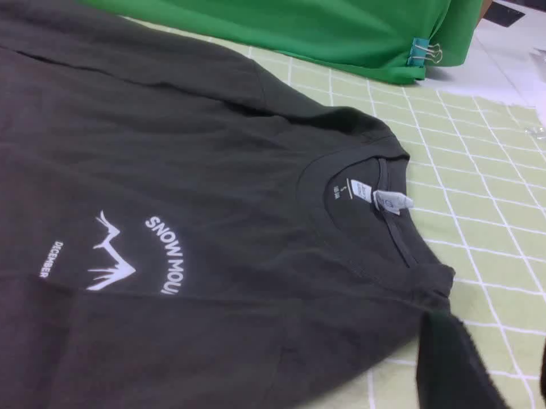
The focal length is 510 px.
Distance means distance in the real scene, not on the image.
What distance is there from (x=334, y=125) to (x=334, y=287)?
0.199 m

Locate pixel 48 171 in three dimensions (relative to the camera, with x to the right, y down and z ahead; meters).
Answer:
(-0.155, -0.023, 0.373)

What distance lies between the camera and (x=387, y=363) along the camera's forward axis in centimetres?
28.7

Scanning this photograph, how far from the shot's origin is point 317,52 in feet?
2.041

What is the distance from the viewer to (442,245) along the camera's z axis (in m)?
0.389

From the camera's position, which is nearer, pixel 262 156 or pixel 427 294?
pixel 427 294

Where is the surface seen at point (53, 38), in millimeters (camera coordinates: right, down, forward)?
(-205, -156, 509)

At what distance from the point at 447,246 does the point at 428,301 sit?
87 millimetres

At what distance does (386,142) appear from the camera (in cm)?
47.1

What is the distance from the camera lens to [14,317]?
0.276 metres

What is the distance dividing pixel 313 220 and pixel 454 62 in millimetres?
375

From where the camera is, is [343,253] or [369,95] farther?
[369,95]

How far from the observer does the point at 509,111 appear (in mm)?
619

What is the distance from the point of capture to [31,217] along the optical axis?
0.337 m

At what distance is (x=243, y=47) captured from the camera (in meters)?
0.616

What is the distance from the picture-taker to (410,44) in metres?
0.610

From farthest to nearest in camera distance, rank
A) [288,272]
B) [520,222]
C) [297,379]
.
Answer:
[520,222], [288,272], [297,379]

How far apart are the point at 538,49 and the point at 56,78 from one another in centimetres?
75.2

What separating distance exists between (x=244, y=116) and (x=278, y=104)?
0.119ft

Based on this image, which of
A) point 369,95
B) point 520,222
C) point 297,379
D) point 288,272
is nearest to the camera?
point 297,379

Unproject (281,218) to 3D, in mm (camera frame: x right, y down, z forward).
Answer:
(6, 10, 375)

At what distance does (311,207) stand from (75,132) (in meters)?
0.191

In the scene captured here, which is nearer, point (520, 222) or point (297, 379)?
point (297, 379)
